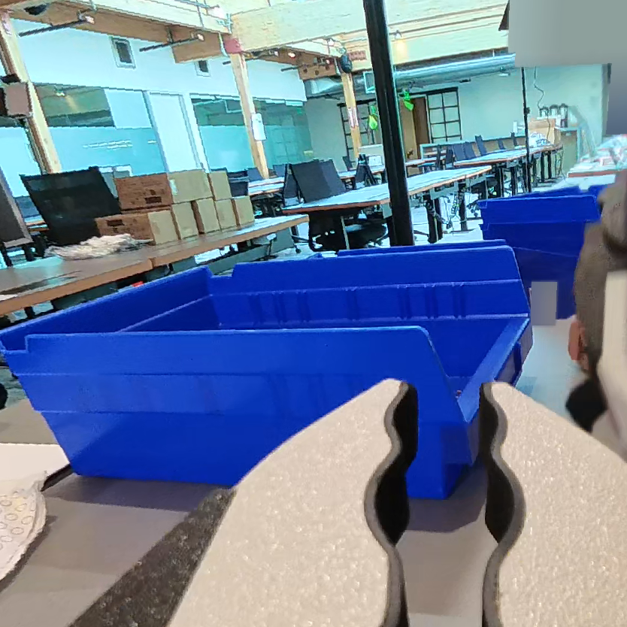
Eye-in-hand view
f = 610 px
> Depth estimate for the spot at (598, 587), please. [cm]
6.6 cm
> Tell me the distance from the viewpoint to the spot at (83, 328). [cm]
47.4 cm
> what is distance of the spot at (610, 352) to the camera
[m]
0.224 m
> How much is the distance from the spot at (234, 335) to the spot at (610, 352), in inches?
7.3 in
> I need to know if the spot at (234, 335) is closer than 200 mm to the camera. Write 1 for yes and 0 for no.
0
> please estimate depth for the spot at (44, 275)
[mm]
2302 mm
